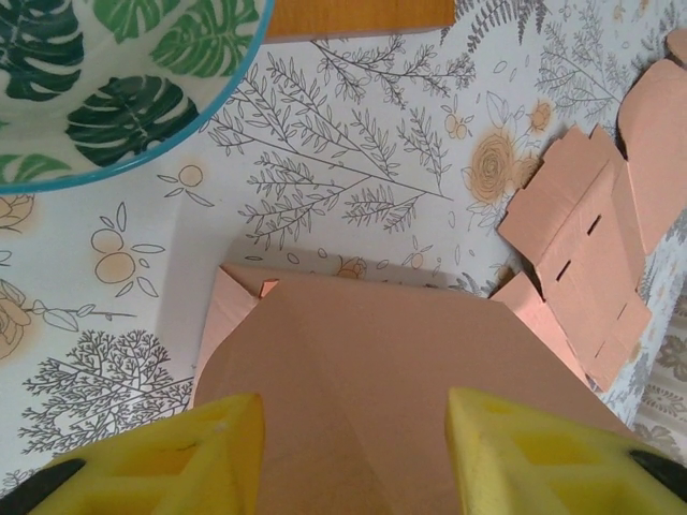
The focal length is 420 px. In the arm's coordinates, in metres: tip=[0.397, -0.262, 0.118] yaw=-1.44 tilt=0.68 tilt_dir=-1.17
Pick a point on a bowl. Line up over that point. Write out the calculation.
Bowl: at (107, 98)
Going straight down, the gripper lands at: (310, 376)
Error right in the image ≈ -0.028 m
Error up in the image ≈ 0.071 m
Image right, in the arm's axes = (cos(yaw), sin(yaw)) = (cos(-1.44), sin(-1.44)) = (0.130, -0.991)
Image up, in the arm's axes = (-sin(yaw), cos(yaw)) = (0.991, 0.130)
Move = error right * image right + error up * image up = -0.028 * (0.130, -0.991) + 0.071 * (0.991, 0.130) = (0.067, 0.037) m
Target = tip + move = (0.397, -0.262) + (0.067, 0.037) = (0.464, -0.225) m
Length of the move = sqrt(0.067^2 + 0.037^2) = 0.077 m
Lined up before the move (within 0.02 m)? 0.077 >= 0.02, so no
